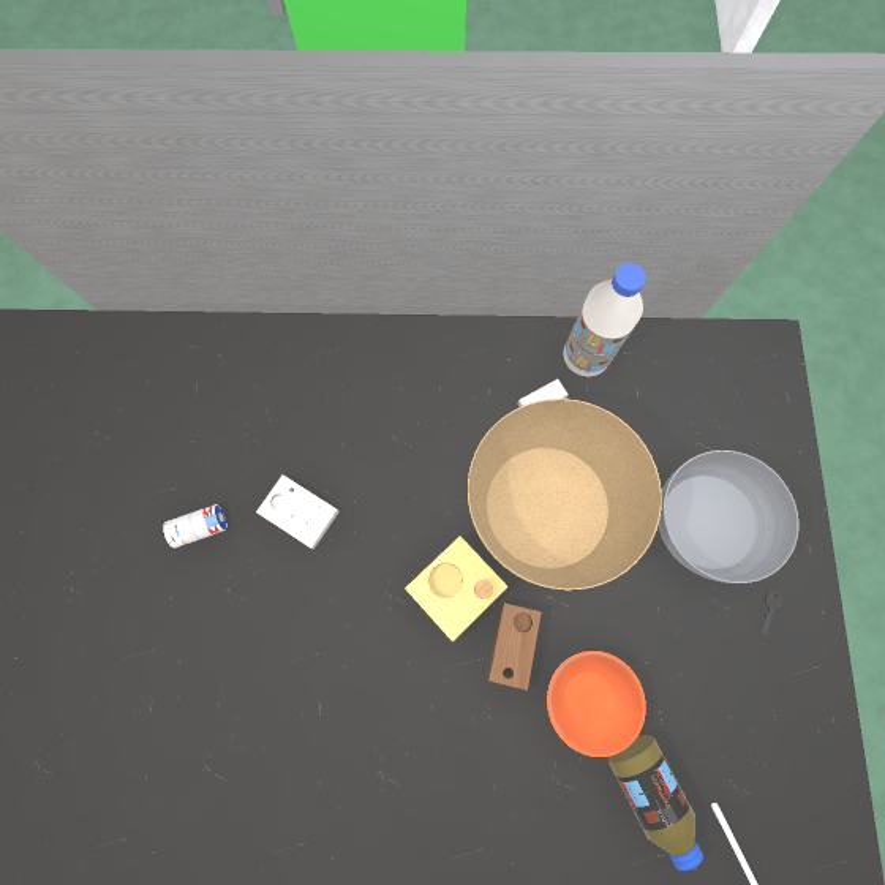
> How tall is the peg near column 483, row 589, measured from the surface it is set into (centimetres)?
1.3 cm
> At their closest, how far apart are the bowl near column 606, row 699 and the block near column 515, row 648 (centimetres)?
2.1 cm
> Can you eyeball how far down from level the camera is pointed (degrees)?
75 degrees
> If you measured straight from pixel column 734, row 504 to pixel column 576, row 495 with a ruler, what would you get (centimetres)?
18.8 cm
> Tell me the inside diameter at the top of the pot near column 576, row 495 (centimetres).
19.7 cm
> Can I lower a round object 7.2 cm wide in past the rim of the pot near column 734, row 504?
yes
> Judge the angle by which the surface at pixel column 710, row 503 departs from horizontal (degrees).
0 degrees
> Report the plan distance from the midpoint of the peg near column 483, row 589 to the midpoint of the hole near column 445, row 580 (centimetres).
4.2 cm
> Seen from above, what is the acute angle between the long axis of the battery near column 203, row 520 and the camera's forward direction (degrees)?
73 degrees
